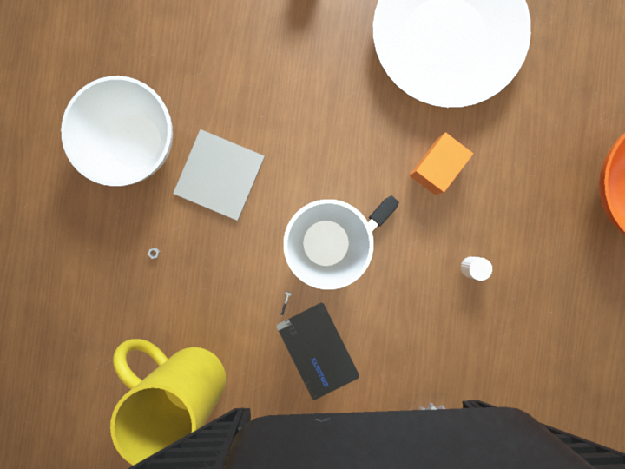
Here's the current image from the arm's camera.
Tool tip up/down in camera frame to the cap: up
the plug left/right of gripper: right
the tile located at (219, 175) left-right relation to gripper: left
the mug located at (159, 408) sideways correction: 0.16 m to the left
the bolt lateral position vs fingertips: 0.04 m to the left
